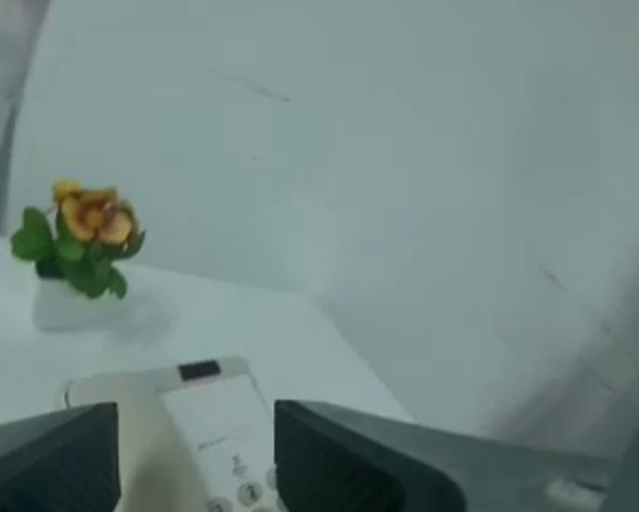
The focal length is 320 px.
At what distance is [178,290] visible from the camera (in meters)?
0.410

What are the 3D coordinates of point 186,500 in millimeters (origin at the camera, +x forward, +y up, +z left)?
(154, -143, 64)

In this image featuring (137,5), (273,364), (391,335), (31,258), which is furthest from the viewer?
(391,335)

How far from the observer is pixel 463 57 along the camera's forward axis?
55.8 cm

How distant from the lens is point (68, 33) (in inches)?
18.13

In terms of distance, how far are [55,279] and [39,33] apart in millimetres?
695

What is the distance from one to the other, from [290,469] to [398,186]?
1.919ft

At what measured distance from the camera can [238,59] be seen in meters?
0.527

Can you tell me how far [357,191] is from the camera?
2.036ft

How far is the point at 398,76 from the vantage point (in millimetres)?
562

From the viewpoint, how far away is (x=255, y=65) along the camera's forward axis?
534 mm

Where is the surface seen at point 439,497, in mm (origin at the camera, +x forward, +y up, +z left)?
(50, -39, -23)

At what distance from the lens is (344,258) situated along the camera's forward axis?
660mm

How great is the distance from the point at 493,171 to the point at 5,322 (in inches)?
30.40

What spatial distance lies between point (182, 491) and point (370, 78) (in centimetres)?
62.5

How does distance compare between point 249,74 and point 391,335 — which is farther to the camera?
point 391,335

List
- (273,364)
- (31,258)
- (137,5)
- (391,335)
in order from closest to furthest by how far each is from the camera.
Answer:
(31,258)
(273,364)
(137,5)
(391,335)

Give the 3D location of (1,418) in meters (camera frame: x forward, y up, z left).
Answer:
(0.141, -0.122, 0.207)

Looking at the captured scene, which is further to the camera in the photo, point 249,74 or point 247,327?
point 249,74

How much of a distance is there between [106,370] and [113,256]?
112 millimetres

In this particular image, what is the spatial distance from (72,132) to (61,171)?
96 mm

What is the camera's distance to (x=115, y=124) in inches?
21.14

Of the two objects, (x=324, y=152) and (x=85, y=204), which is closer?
(x=85, y=204)
